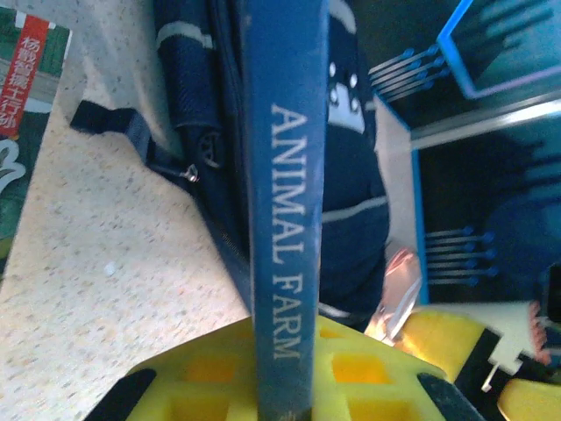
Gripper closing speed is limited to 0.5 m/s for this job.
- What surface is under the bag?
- It is a pale, speckled surface.
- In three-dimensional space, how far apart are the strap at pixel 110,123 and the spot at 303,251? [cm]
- 25.1 cm
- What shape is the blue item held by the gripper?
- It looks long, narrow and straight, like a book's spine.
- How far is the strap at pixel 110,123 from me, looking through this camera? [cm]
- 24.7 cm
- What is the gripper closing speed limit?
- 0.5 m/s
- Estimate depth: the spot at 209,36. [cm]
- 30.1 cm
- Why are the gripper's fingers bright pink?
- They aren't pink; the gripper's fingers are yellow.
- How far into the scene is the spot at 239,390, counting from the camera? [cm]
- 5.8 cm
